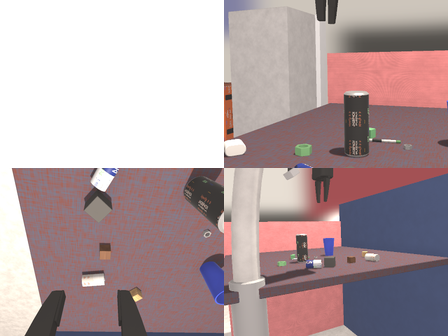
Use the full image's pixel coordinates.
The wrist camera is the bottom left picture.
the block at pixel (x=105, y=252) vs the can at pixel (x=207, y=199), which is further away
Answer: The block.
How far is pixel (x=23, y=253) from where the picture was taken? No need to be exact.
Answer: Approximately 138 cm.
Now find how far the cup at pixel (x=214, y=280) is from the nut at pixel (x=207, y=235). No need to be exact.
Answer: Approximately 12 cm.
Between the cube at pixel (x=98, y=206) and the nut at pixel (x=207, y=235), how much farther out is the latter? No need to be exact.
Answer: Approximately 10 cm.
